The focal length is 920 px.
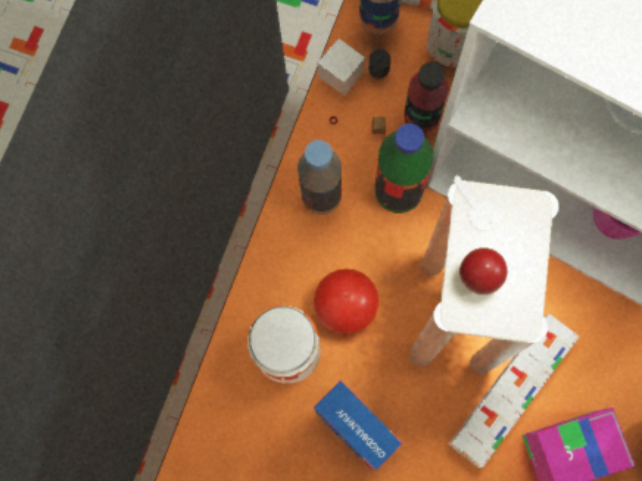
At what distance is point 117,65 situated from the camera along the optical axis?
1.02 metres

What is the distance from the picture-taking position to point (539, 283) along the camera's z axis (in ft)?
2.70

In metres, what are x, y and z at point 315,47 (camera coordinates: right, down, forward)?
(-0.011, -0.426, 2.035)

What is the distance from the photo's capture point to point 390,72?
3.949 ft

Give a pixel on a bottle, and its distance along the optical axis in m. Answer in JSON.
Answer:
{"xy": [426, 97], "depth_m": 1.084}

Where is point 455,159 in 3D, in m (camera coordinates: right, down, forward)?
(0.172, -0.103, 1.165)

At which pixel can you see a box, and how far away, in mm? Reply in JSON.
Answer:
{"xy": [577, 450], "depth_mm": 997}

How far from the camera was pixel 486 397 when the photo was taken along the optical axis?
106.2cm

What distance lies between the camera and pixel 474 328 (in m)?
0.81

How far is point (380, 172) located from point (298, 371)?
9.67 inches

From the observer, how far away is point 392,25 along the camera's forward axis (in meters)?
1.21

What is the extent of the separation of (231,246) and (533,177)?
90.4 cm

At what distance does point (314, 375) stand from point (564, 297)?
0.32 metres

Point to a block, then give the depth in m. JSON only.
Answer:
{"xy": [340, 66], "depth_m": 1.161}

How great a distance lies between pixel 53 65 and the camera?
89.8 cm

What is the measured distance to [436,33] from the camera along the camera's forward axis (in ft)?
3.73
